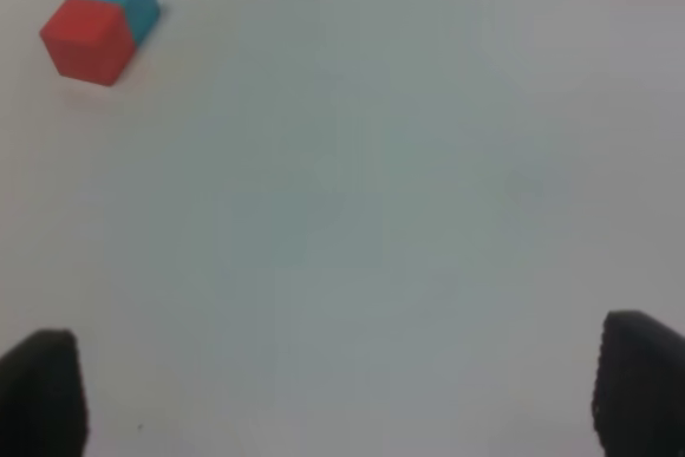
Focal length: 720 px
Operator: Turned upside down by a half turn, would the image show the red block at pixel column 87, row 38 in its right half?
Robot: yes
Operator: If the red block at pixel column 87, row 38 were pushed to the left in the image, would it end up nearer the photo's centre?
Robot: no
